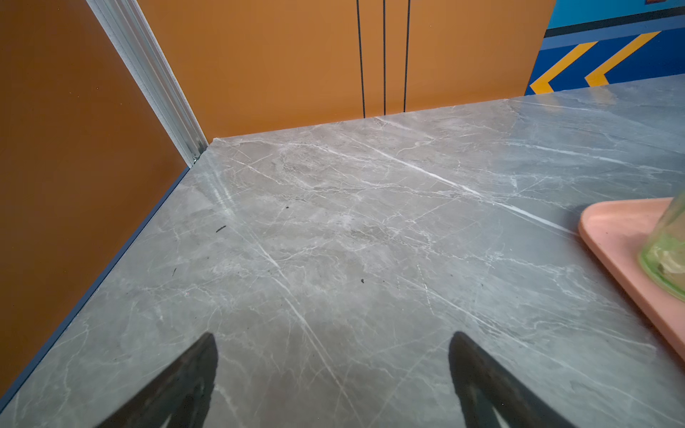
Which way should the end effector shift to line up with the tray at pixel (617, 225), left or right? Right
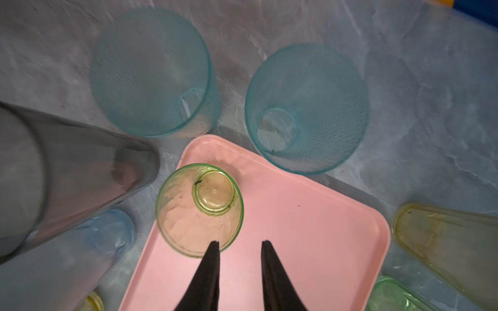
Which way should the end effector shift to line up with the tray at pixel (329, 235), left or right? Right
